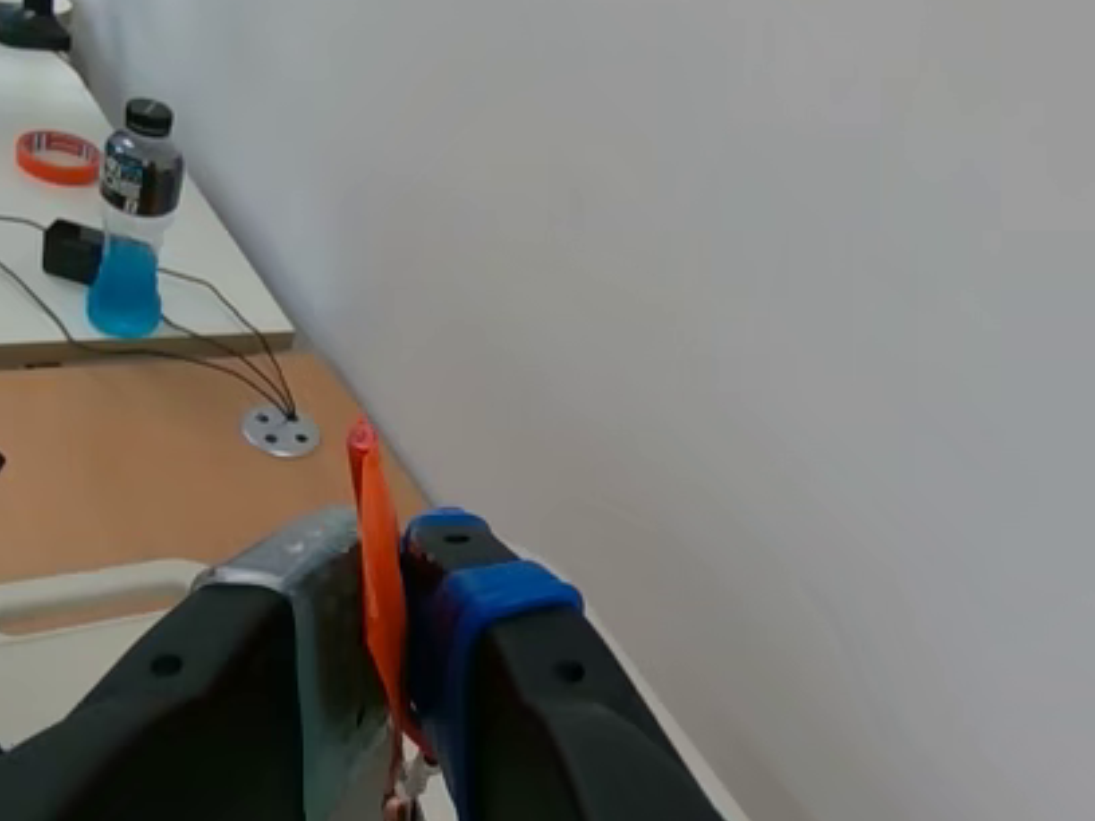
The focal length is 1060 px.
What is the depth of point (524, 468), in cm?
88.2
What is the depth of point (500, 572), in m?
0.106
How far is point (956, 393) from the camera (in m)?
0.578
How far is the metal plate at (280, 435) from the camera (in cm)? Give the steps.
True span ≈ 7.1 cm
Edges: (247, 415), (315, 449)
Span in the image = √((315 − 247)² + (449 − 415)²) = 76 px
Distance from the camera = focal length × true span ÷ span in the image = 1060 × 7.1 ÷ 76 = 99.0 cm
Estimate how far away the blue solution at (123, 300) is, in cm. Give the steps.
True span ≈ 9.2 cm
Edges: (123, 237), (123, 336)
Span in the image = 336 − 237 = 99 px
Distance from the camera = focal length × true span ÷ span in the image = 1060 × 9.2 ÷ 99 = 98.5 cm
